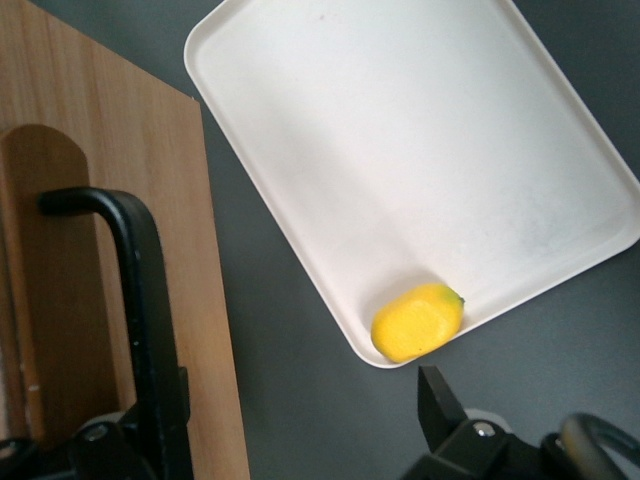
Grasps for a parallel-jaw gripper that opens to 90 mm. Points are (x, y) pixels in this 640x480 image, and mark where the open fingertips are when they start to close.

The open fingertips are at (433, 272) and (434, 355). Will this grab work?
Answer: Yes

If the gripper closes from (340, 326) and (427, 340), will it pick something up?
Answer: No

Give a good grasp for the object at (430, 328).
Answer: [[396, 281], [437, 352]]

